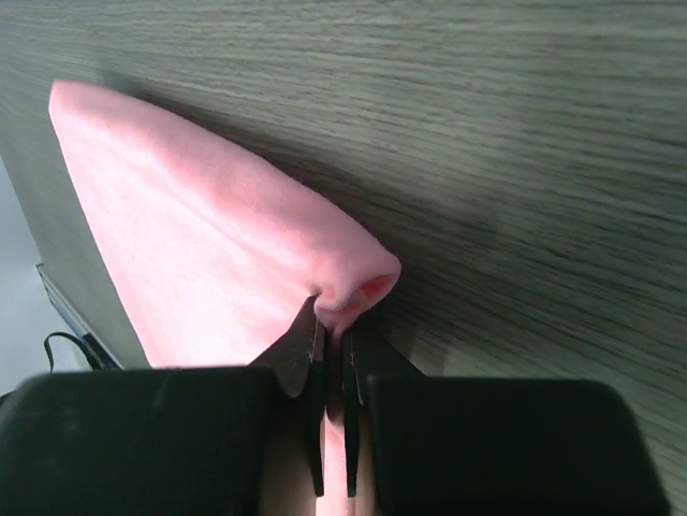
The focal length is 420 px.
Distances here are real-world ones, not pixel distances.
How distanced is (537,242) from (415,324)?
4.9 cm

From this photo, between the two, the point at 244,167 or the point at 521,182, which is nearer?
the point at 521,182

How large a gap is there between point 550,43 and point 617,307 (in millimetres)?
56

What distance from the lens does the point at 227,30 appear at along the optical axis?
0.144m

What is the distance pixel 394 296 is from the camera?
0.134m

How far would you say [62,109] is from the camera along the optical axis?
21.1cm

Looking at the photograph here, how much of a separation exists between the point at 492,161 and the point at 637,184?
0.095ft

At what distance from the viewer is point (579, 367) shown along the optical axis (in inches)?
3.92

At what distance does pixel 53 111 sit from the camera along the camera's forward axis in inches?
8.68

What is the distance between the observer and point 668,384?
0.287ft

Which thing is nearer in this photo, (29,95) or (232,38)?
(232,38)

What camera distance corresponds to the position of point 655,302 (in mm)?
83

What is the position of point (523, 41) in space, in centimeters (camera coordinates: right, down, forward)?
(3.6, -4.3, 8.3)

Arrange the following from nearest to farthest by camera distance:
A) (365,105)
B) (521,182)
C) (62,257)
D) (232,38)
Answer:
1. (521,182)
2. (365,105)
3. (232,38)
4. (62,257)

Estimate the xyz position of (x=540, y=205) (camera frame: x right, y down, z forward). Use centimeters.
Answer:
(4.3, -1.1, 9.2)

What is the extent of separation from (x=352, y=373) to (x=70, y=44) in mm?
274

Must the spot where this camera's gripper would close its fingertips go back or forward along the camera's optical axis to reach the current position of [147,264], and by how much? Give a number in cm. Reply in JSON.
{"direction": "forward", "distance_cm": 8.6}

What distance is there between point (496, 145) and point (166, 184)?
5.20 inches

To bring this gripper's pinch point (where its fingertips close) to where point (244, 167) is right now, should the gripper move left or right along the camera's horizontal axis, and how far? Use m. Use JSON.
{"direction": "left", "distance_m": 0.032}

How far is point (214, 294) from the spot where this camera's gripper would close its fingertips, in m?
0.071

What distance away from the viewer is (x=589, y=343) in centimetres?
9.6

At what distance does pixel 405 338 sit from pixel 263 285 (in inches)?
2.23

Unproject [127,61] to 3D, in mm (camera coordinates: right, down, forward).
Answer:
(-107, -96, 204)

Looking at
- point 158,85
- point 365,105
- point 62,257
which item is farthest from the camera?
point 62,257

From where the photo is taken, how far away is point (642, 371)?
0.090 meters

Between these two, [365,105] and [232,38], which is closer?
[365,105]

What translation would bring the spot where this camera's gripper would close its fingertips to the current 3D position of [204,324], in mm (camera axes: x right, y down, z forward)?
(-69, 16, 66)
